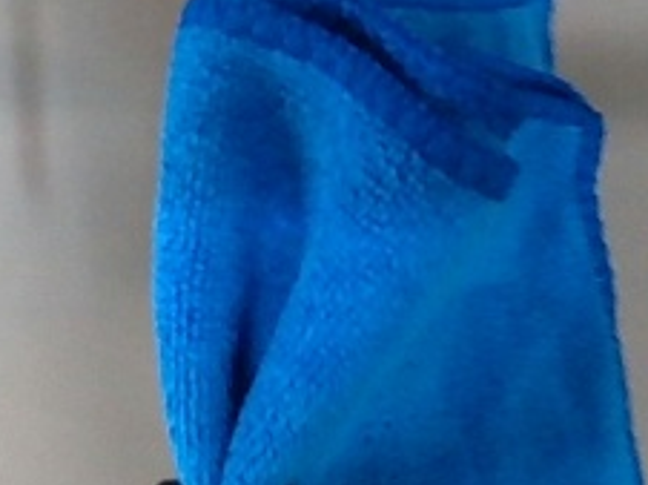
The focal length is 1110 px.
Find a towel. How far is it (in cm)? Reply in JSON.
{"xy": [388, 337], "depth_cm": 15.6}
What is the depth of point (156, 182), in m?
0.650
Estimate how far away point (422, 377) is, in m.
0.169
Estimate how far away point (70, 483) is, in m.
0.765
